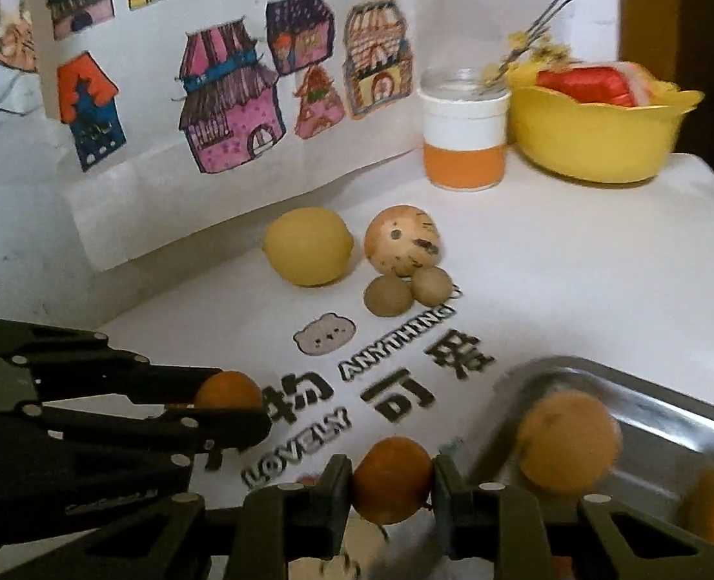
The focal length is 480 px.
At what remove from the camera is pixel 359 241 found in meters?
0.395

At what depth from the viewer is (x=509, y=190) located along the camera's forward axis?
1.457 ft

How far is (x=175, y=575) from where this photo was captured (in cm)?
6.2

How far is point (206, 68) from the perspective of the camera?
1.023 ft

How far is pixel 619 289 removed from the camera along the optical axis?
31.0 centimetres

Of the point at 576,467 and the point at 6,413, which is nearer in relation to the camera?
the point at 6,413

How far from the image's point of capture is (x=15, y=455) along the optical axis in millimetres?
113

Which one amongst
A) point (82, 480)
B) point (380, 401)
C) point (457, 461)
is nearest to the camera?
point (82, 480)

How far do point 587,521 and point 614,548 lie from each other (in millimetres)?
12

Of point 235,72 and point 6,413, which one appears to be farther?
point 235,72

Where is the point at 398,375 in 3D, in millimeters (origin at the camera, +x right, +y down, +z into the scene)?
(24, 49, 272)

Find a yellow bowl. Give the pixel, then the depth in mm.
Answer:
[599,143], 384 mm

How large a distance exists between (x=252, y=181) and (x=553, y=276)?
9.47 inches

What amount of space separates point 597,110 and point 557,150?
0.070 m

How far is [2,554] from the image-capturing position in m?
0.192

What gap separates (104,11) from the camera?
0.828 feet

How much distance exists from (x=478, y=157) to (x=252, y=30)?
0.747 feet

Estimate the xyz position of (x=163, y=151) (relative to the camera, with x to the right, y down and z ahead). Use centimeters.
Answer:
(-14.3, -10.5, 32.6)

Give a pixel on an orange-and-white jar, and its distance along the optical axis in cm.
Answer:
(465, 130), 40.7 cm

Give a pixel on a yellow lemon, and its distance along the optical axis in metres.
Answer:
(310, 246), 0.322 metres
